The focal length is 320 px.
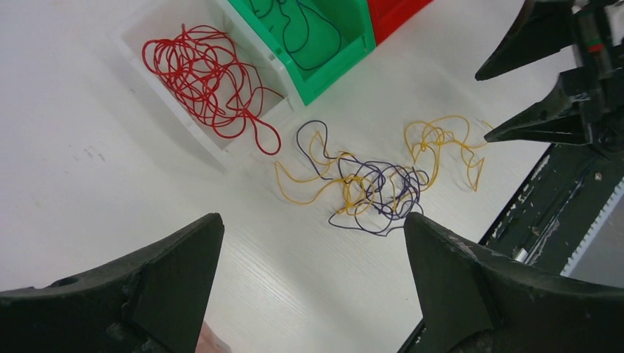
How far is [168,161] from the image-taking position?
39.4 cm

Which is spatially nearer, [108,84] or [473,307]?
[473,307]

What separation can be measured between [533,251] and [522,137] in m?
0.24

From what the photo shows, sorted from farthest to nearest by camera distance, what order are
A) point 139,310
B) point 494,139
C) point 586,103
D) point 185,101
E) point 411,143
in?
point 411,143 > point 185,101 > point 494,139 > point 586,103 > point 139,310

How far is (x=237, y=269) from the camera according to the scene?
0.40 m

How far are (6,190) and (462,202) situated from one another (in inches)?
22.41

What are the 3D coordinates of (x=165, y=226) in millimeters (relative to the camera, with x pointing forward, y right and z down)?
(389, -187, 61)

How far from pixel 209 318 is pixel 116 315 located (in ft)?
1.18

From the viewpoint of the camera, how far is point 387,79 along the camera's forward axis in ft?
1.42

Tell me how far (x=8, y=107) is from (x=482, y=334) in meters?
0.52

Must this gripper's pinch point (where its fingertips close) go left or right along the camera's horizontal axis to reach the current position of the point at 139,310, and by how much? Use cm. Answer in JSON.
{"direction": "left", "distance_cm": 4.2}

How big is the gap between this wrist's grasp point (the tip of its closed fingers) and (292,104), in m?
0.25

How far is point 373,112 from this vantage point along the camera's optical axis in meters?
0.43

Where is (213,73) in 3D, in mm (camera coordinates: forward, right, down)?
(381, -124, -125)

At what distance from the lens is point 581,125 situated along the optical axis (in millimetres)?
246

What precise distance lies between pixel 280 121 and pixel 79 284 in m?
0.32

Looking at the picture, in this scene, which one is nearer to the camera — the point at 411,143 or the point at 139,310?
the point at 139,310

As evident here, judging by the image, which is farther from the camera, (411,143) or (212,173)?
(411,143)

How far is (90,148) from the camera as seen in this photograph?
384mm

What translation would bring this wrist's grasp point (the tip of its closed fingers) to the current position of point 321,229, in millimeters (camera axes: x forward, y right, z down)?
(262, 8, 49)

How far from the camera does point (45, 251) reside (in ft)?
1.22

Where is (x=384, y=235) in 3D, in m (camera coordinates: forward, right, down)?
(0.421, 0.089, 0.077)

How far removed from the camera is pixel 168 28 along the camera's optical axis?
1.132 ft

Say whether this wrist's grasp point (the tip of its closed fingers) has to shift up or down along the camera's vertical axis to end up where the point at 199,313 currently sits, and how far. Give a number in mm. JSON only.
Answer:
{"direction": "down", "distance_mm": 32}

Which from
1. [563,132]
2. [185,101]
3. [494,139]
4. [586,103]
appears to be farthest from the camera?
[185,101]

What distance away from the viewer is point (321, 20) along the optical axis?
419mm

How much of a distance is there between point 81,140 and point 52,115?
0.146ft
